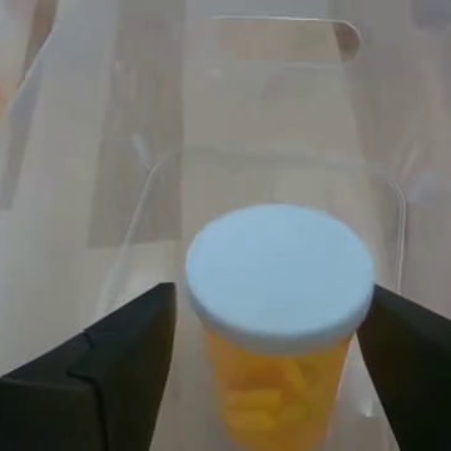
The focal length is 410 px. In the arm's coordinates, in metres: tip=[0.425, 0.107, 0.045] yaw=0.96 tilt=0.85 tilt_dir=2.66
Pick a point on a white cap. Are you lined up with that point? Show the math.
White cap: pixel (281, 272)
Spot straight below the gripper: (267, 298)
Error right in the picture ≈ 0.004 m
Error up in the picture ≈ -0.001 m
Picture right, in the arm's axes = (cos(yaw), sin(yaw)) = (cos(0.96), sin(0.96)) = (0.574, 0.819)
Picture up, in the arm's axes = (-sin(yaw), cos(yaw)) = (-0.819, 0.574)
Move = error right * picture right + error up * picture up = 0.004 * (0.574, 0.819) + (-0.001) * (-0.819, 0.574) = (0.003, 0.003) m
Target = tip + move = (0.425, 0.107) + (0.003, 0.003) = (0.428, 0.110) m
Distance to move = sqrt(0.003^2 + 0.003^2) = 0.004 m
Lined up (within 0.02 m)? 0.004 < 0.02, so yes
